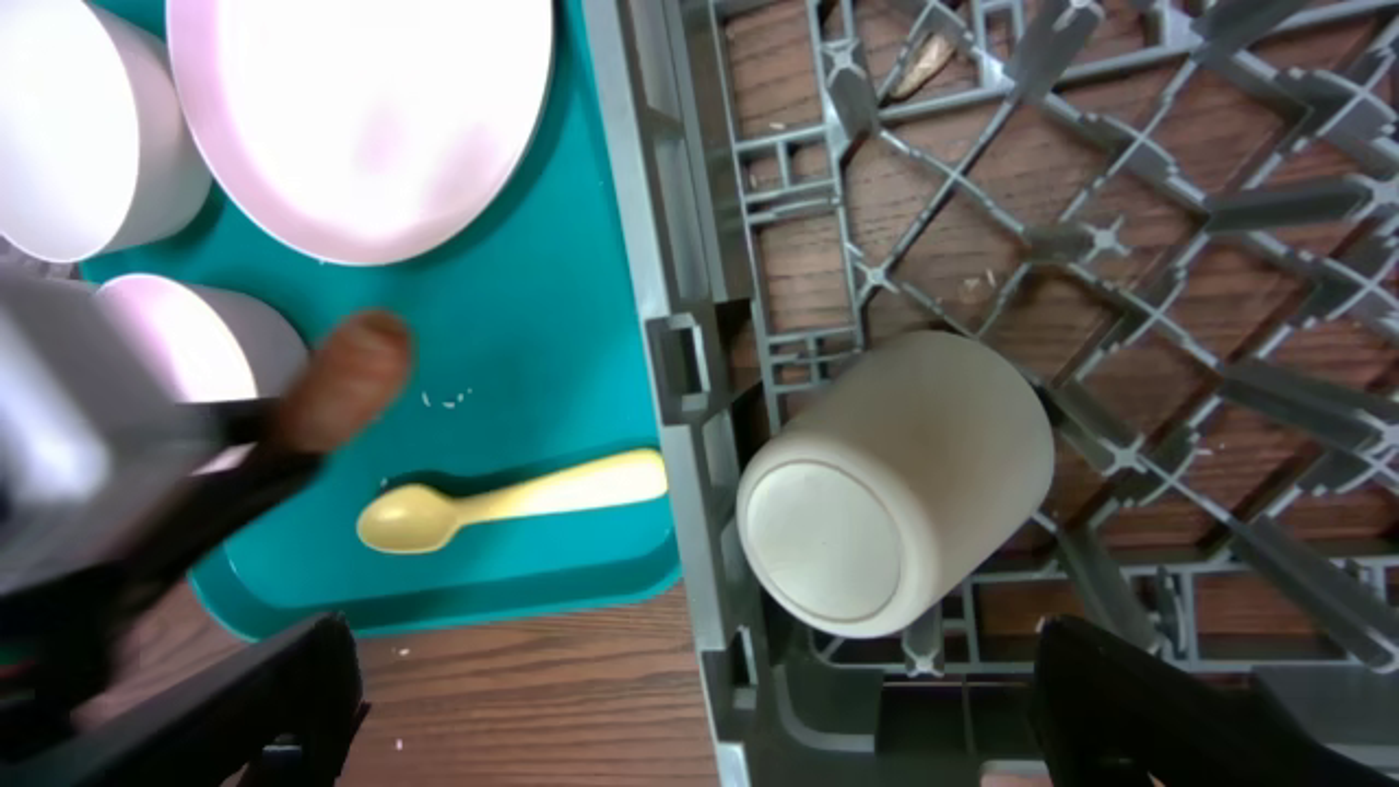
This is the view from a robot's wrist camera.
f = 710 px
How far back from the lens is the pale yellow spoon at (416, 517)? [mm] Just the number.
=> 331
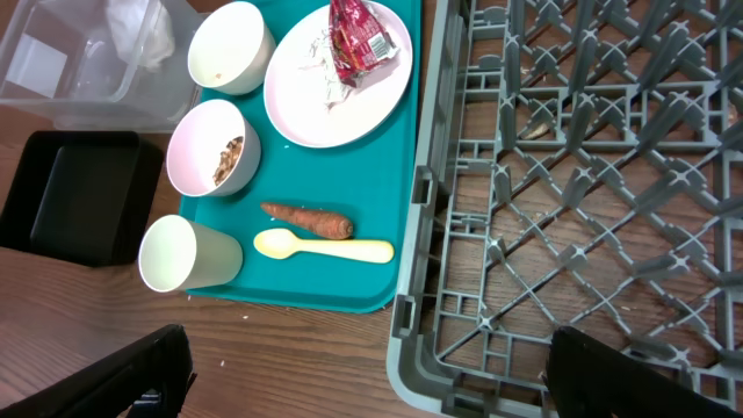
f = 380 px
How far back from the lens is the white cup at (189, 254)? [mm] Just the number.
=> 368
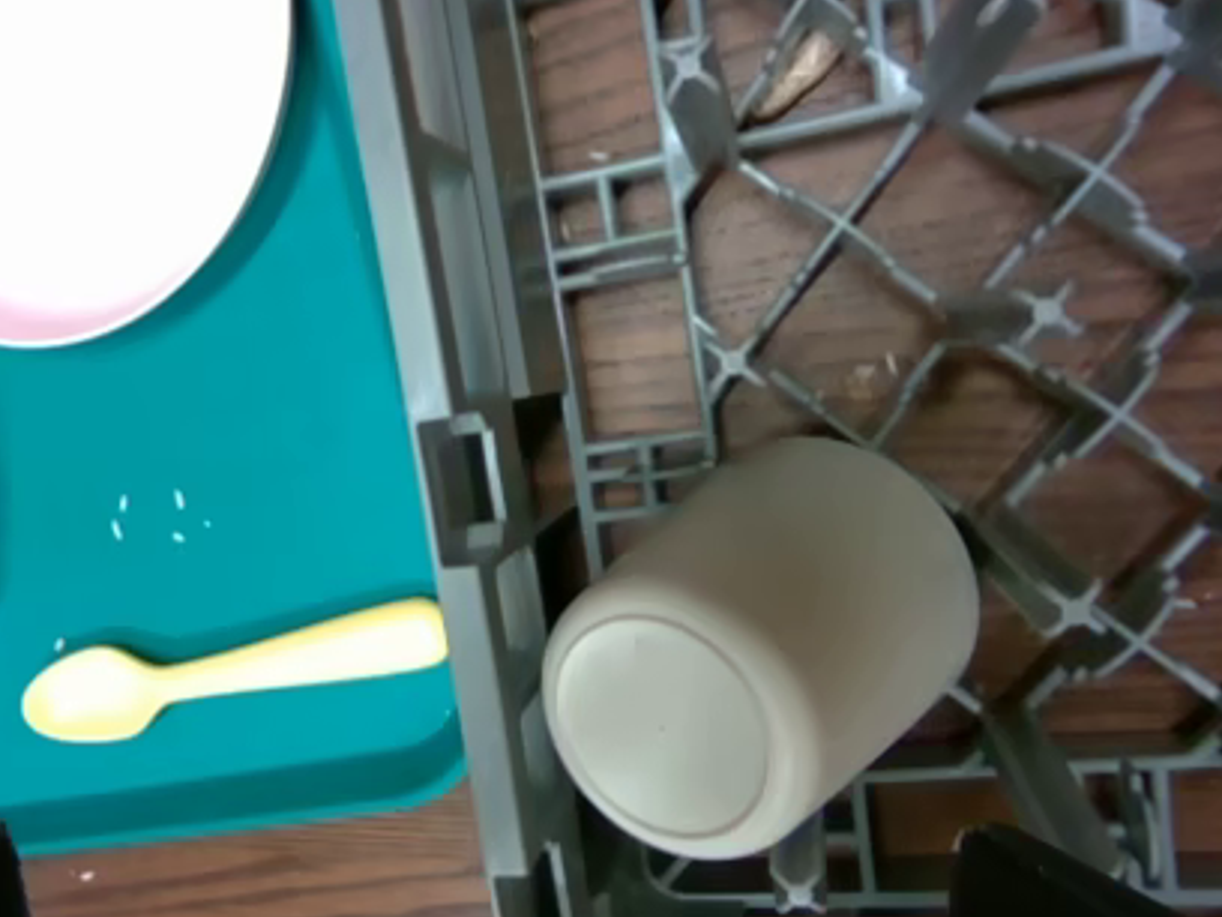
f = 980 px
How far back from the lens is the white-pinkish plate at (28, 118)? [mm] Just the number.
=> 309
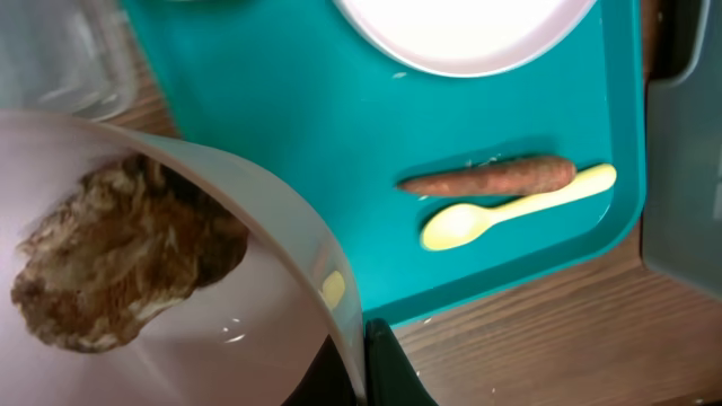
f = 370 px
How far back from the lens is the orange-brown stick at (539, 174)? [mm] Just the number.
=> 251
